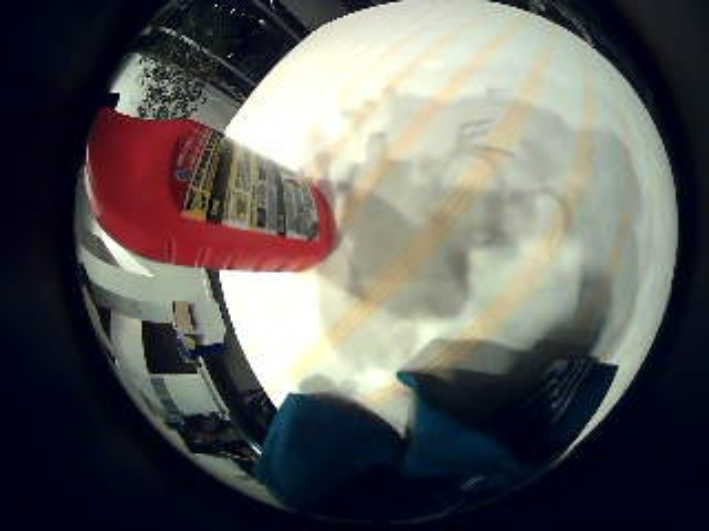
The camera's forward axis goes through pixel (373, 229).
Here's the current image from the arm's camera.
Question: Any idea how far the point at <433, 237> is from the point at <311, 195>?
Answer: 3.8 inches

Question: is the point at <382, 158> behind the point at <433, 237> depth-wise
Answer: Yes

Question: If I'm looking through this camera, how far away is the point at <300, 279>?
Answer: 5.6 inches

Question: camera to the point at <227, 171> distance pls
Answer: 2.4 inches

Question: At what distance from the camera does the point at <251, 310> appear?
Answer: 6.7 inches

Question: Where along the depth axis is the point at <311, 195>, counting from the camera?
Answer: 5.0 inches

